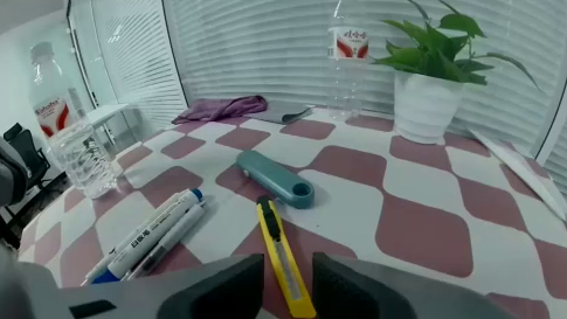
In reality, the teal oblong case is 30 millimeters wide.
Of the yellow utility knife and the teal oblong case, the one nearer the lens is the yellow utility knife.
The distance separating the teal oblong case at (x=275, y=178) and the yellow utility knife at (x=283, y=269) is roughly 84 millimeters.
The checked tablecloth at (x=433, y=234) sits 116 millimeters from the camera.
